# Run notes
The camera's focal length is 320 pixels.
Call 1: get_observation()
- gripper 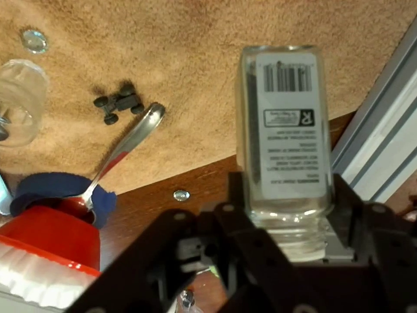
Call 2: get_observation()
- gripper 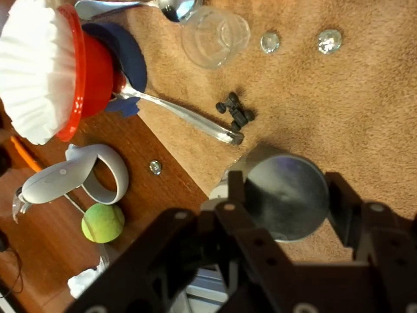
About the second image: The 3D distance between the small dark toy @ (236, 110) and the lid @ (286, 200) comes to 20.3 centimeters.
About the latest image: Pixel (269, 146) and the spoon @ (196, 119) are 9.2 centimeters apart.
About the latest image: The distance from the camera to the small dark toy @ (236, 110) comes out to 34.5 centimeters.
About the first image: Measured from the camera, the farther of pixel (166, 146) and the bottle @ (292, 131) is pixel (166, 146).
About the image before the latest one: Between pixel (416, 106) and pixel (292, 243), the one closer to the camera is pixel (292, 243).
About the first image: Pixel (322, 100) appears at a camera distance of 14.4 centimeters.
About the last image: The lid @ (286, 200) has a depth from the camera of 15.5 centimeters.
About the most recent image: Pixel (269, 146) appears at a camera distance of 35.1 centimeters.
